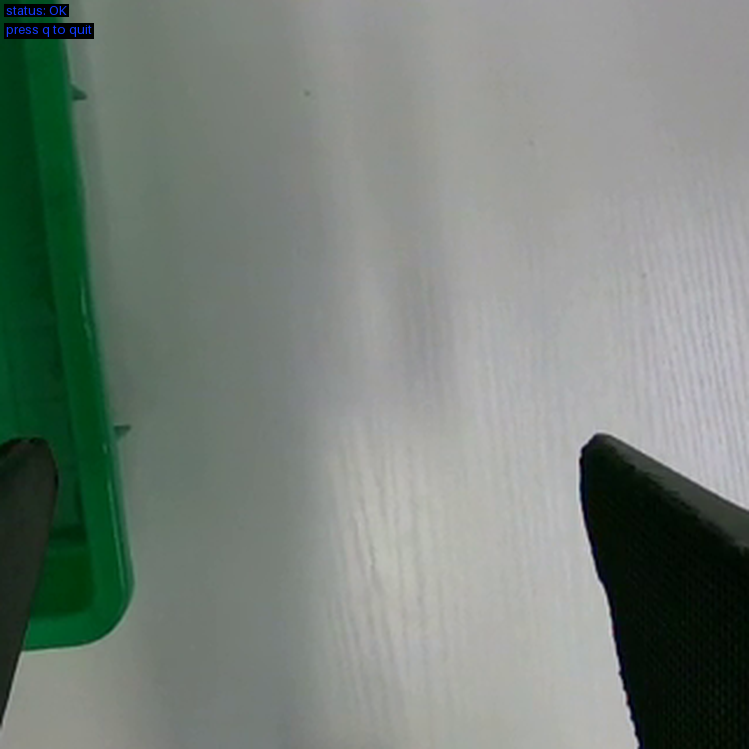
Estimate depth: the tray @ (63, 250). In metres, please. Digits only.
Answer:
0.301
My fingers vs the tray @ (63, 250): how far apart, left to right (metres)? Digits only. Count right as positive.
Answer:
-0.081
